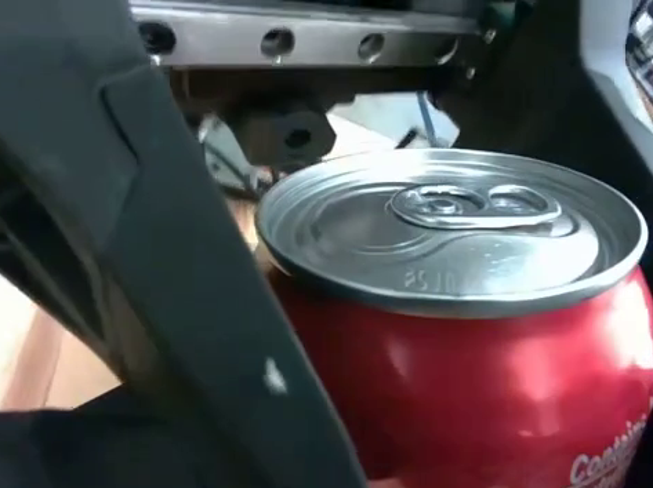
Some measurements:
How far do the arm's fingertips sit from the red canned beverage at [459, 283]?
The gap is 0.050 m.
